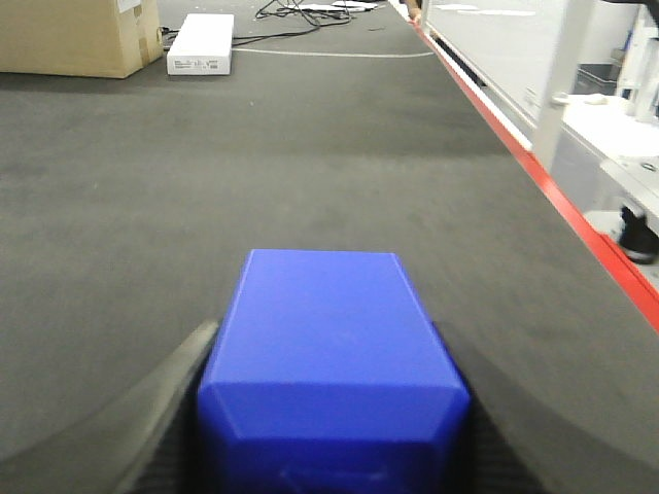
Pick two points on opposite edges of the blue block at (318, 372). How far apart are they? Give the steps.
True size ≈ 4.7 cm
Endpoints: (205, 372), (456, 372)
Apparent size = 456 − 205 = 251 px
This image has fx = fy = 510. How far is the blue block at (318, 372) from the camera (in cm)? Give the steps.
Depth = focal length × true size / apparent size = 510 × 4.7 / 251 = 9.5 cm
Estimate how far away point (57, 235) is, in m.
0.575
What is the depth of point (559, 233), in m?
0.612
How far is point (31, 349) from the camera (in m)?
0.423
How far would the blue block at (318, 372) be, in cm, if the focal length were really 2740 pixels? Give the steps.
Depth = focal length × true size / apparent size = 2740 × 4.7 / 251 = 51.3 cm
